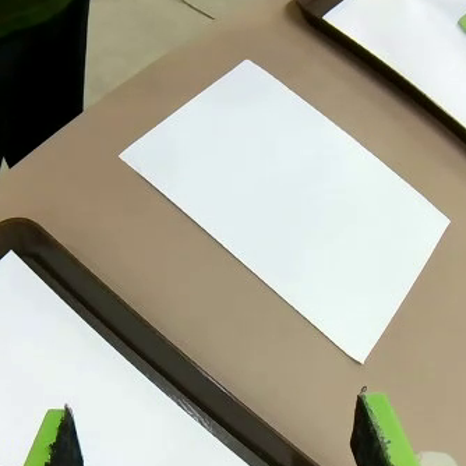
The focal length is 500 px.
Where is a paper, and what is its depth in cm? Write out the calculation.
Location: (339, 236)
Edges: (187, 104), (406, 294)
Apparent span = √((406 - 187)² + (294 - 104)²) = 290 px
True span ≈ 29.6 cm
Depth = focal length · true span / apparent span = 500 · 29.6 / 290 = 51.0 cm
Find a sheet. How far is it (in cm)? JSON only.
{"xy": [405, 13], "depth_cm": 66.5}
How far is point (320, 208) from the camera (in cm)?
48.7
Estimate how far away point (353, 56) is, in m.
0.597
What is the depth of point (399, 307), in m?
0.460
